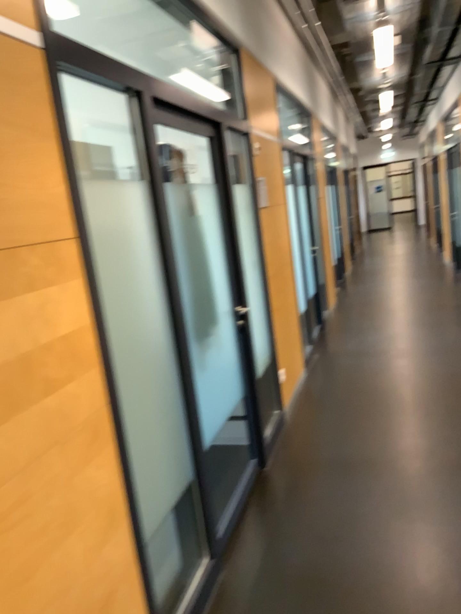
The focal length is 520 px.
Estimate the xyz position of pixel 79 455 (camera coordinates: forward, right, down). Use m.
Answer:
(1.39, -0.41, 0.42)

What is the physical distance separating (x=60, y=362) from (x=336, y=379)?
352 cm

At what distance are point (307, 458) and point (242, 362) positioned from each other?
0.77 m

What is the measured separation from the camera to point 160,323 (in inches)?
79.3

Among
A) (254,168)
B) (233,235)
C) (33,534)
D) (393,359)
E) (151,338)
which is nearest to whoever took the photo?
(33,534)

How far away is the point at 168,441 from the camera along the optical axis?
2.01 m

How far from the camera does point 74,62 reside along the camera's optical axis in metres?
1.57

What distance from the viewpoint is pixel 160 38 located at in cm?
390

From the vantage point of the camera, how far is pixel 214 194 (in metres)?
2.81

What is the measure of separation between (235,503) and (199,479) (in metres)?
0.59

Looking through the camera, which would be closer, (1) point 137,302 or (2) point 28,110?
(2) point 28,110

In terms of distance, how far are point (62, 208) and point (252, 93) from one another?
2600mm

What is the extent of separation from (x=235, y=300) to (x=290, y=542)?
129 cm

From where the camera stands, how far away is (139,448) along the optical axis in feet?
5.87

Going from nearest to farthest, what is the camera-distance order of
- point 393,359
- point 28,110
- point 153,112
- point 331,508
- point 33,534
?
point 33,534 → point 28,110 → point 153,112 → point 331,508 → point 393,359

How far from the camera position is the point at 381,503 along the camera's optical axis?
105 inches

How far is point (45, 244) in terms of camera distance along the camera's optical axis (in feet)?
4.34

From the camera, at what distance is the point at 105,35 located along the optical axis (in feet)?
12.9

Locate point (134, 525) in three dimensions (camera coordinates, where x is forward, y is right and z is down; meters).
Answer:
(1.69, -0.31, 0.74)

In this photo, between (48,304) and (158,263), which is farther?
(158,263)

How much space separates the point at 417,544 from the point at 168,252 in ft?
5.64

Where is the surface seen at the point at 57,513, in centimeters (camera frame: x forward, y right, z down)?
(129, -43, 53)

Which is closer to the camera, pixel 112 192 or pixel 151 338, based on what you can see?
pixel 112 192
